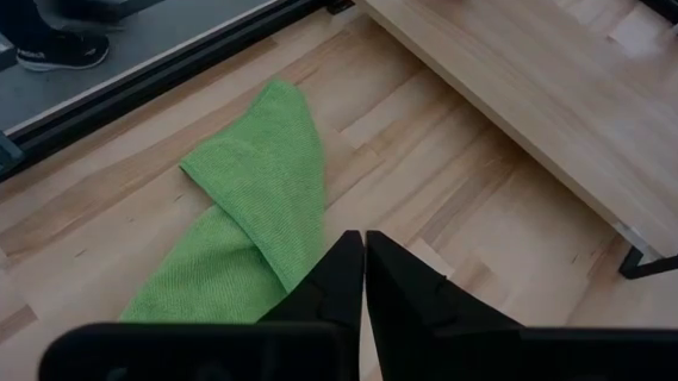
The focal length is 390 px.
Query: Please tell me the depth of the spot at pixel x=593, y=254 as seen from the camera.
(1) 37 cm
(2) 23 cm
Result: (1)
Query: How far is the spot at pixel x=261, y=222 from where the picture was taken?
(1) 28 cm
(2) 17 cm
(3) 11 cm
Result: (1)
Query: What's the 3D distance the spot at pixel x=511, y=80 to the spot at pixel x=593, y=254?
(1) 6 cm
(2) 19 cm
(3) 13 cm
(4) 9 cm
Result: (2)
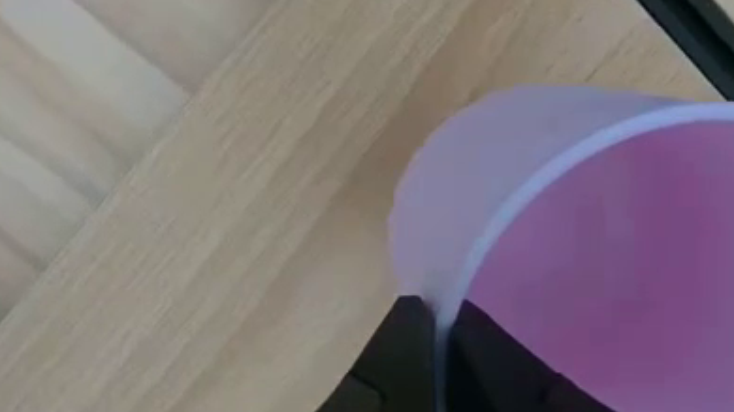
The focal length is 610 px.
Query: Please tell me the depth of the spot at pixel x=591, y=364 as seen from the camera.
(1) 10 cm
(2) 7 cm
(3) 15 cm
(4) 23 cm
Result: (3)
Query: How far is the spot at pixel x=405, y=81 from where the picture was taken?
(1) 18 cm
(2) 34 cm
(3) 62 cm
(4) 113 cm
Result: (1)
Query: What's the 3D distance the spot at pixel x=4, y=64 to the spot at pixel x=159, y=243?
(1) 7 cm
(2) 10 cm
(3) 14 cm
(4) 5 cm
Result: (2)
